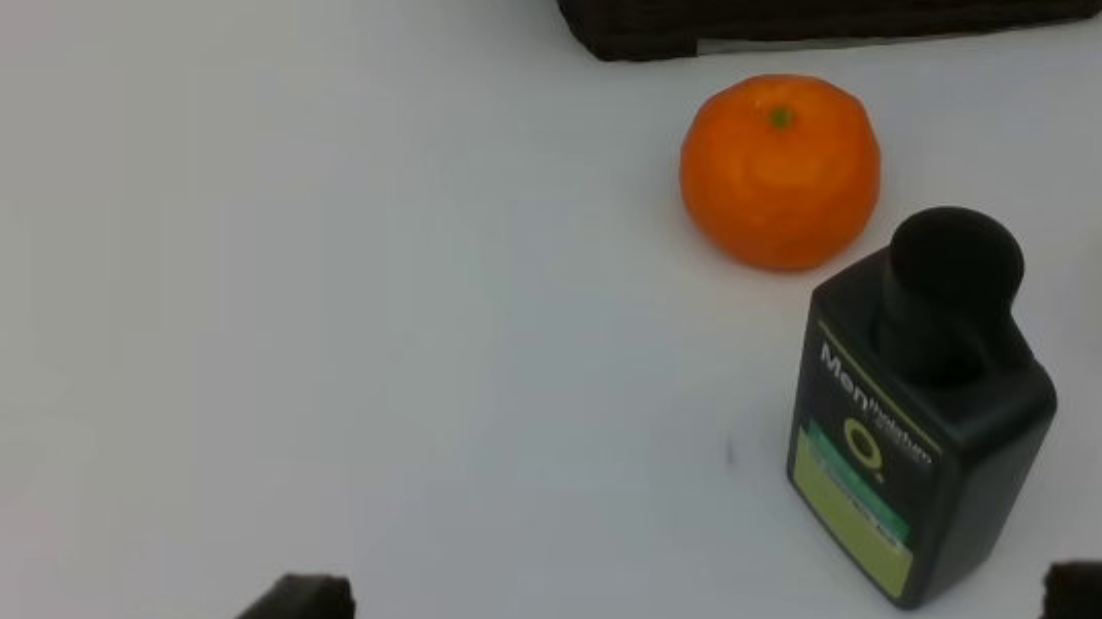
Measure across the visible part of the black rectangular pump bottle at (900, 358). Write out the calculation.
Physical span ≈ 8.3 cm
Opposite edges: (838, 274), (1011, 507)
Span in pixels = √((1011 − 838)² + (507 − 274)²) = 290 px
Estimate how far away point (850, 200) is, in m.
0.442
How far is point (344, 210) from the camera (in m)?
0.483
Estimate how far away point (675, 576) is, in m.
0.393
